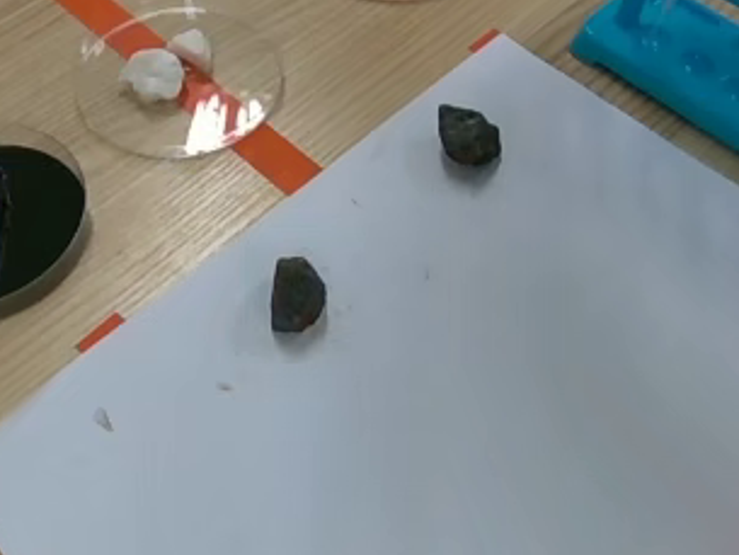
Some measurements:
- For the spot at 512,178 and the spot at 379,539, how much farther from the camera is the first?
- 79mm
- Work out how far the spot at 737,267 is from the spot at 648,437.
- 83mm
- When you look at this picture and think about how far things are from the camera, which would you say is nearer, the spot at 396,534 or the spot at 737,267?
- the spot at 396,534
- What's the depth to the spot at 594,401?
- 342mm
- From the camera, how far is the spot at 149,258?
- 359mm
